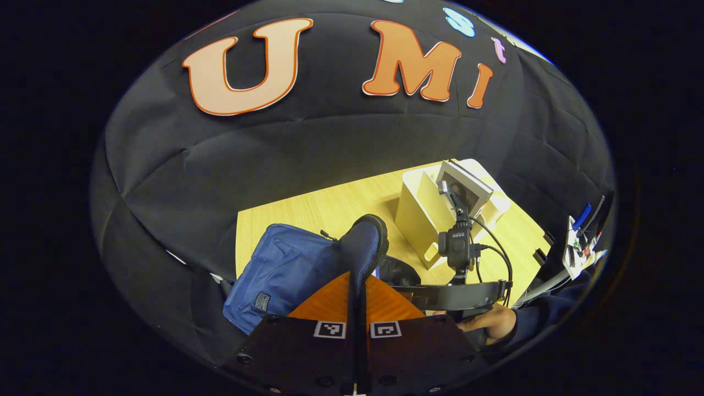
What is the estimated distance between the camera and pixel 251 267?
311 mm

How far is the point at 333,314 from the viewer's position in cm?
7.8

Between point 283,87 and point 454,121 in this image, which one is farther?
point 454,121

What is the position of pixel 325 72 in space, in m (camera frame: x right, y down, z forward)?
(-0.061, -0.345, 0.304)

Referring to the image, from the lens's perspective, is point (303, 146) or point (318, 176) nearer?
point (303, 146)

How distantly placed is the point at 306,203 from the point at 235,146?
1.087 ft

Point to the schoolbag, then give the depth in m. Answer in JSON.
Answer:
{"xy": [286, 269], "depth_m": 0.330}

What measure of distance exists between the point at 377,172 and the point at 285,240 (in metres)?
0.473

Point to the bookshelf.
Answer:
(429, 209)

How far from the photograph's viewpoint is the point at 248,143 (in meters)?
0.402

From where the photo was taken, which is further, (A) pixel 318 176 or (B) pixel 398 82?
(A) pixel 318 176

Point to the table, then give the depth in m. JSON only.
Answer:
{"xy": [308, 209], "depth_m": 0.595}

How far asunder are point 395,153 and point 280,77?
1.629ft

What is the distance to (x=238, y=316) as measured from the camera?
0.213 metres

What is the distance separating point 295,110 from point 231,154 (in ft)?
0.752

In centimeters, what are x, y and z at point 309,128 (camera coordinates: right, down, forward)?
(-11.6, -22.7, 44.0)

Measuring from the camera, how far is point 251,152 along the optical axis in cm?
42.8

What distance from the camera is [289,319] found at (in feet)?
0.211

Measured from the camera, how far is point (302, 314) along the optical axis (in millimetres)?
76

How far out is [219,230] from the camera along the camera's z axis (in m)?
0.523
